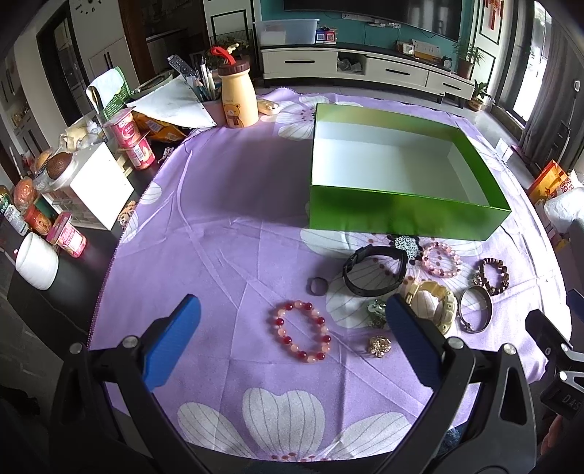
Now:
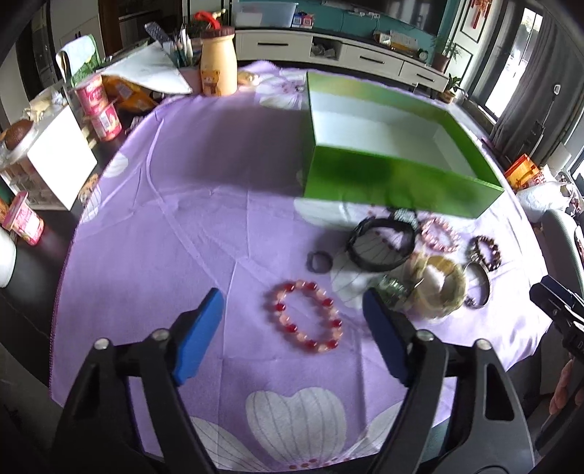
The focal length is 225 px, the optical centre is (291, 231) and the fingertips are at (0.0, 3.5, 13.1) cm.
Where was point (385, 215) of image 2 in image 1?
[385, 243]
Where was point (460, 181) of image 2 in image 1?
[464, 207]
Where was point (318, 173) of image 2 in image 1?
[321, 206]
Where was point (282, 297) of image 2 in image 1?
[281, 314]
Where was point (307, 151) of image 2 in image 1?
[311, 187]
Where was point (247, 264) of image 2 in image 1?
[256, 285]
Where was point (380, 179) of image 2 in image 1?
[381, 209]
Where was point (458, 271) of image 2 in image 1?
[449, 297]
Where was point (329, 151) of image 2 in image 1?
[324, 188]
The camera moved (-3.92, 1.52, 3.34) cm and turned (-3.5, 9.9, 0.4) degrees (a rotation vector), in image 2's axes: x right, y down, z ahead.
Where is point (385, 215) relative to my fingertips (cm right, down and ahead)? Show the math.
Same point in image 1: (385, 243)
Lens distortion: small
Corrected for the turn = (385, 243) rotated by (3.5, -9.9, -0.4) degrees = (342, 228)
Shift in x = 342 - 385 = -43 px
Pixels from centre = 342 - 291 = 51 px
Depth = (focal length × move right - pixels from centre × move ahead) / shift = (225 × (-3.92) - 51 × 3.34) / (-43) = (-882 - 170.34) / (-43) = -1052.34 / (-43) = 24.5 cm
Right of the camera ≈ 10.8 cm
Down from the camera ≈ -1.8 cm
From the fingertips = (right, down, depth) - fingertips = (10.8, -1.8, 24.5) - (0.0, 3.5, 13.1) = (10.8, -5.3, 11.4) cm
Would closing now pinch that exact spot? no
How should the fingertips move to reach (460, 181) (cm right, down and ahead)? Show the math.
Same point in image 1: (464, 207)
Lens distortion: too large to triangulate
Depth ≈ 20.0 cm
Right of the camera ≈ 19.4 cm
Down from the camera ≈ -5.7 cm
From the fingertips = (right, down, depth) - fingertips = (19.4, -5.7, 20.0) - (0.0, 3.5, 13.1) = (19.4, -9.2, 6.9) cm
Would closing now pinch that exact spot? no
